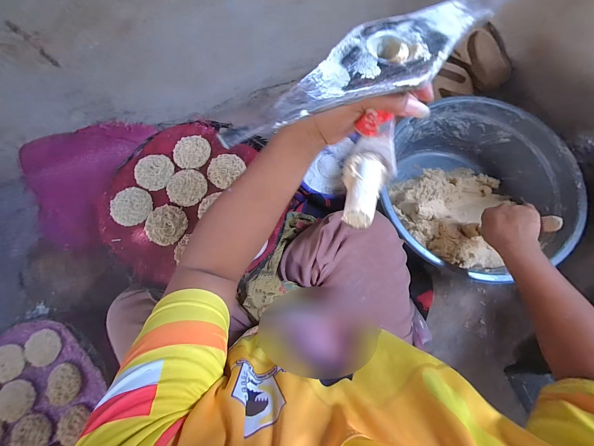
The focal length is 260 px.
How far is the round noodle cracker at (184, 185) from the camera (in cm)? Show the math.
Edges: (165, 188), (207, 188)
Physical size ≈ 8.5 cm
Size in pixels = 207 − 165 = 42 px
Depth = focal length × physical size / size in pixels = 260 × 8.5 / 42 = 52.6 cm
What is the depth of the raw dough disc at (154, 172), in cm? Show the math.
Edges: (133, 172), (174, 172)
Physical size ≈ 8.3 cm
Size in pixels = 174 − 133 = 41 px
Depth = focal length × physical size / size in pixels = 260 × 8.3 / 41 = 52.6 cm
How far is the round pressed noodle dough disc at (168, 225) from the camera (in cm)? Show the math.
Edges: (144, 225), (188, 225)
Physical size ≈ 8.4 cm
Size in pixels = 188 − 144 = 44 px
Depth = focal length × physical size / size in pixels = 260 × 8.4 / 44 = 49.6 cm
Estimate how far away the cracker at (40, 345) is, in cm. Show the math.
Edges: (43, 329), (43, 366)
Physical size ≈ 8.3 cm
Size in pixels = 366 − 329 = 37 px
Depth = focal length × physical size / size in pixels = 260 × 8.3 / 37 = 58.3 cm
